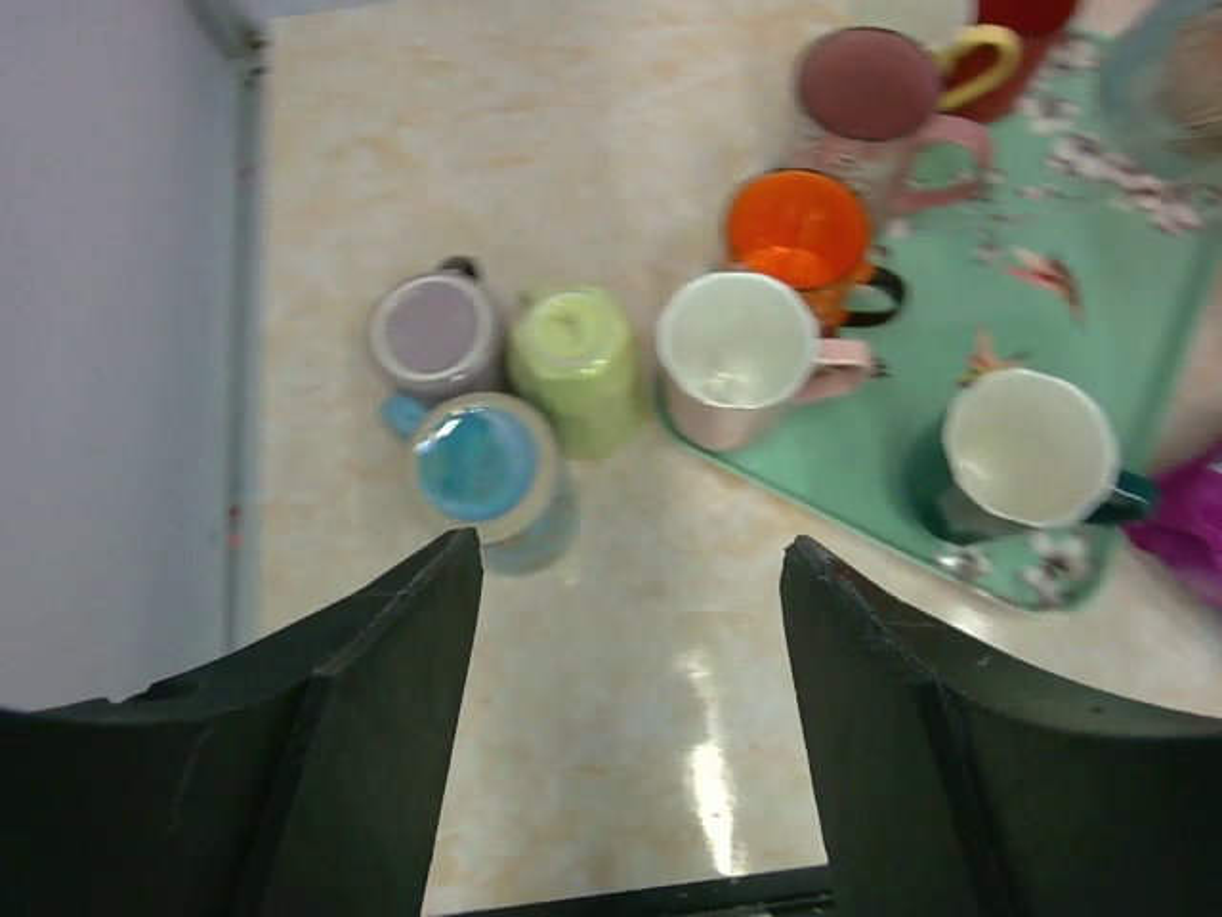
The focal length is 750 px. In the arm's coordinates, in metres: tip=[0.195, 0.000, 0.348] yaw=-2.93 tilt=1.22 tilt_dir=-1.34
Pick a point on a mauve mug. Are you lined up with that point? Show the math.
Mauve mug: at (434, 329)
Spot straight below the gripper: (661, 675)
Error right in the image ≈ -0.129 m
Error up in the image ≈ 0.192 m
Image right, in the arm's axes = (cos(yaw), sin(yaw)) = (cos(-2.93), sin(-2.93)) = (-0.978, -0.210)
Image up, in the arm's axes = (-sin(yaw), cos(yaw)) = (0.210, -0.978)
Move = error right · image right + error up · image up = -0.129 · (-0.978, -0.210) + 0.192 · (0.210, -0.978) = (0.166, -0.161) m
New position = tip + move = (0.195, 0.000) + (0.166, -0.161) = (0.361, -0.161) m
Length of the move = √(0.166² + (-0.161)²) = 0.231 m
Lined up (within 0.02 m)? 0.231 ≥ 0.02, so no
